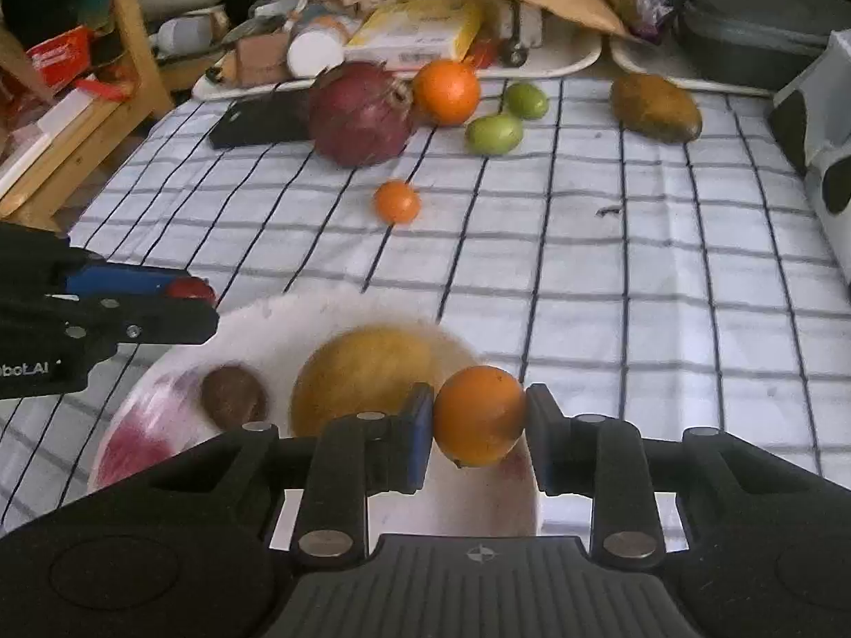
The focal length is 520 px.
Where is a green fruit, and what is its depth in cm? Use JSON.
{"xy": [495, 133], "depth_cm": 34.0}
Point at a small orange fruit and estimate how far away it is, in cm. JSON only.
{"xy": [480, 405], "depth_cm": 12.7}
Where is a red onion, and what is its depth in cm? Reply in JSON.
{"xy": [361, 108], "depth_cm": 31.5}
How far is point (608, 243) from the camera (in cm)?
28.4
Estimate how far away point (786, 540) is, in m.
0.05
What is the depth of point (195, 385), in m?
0.23
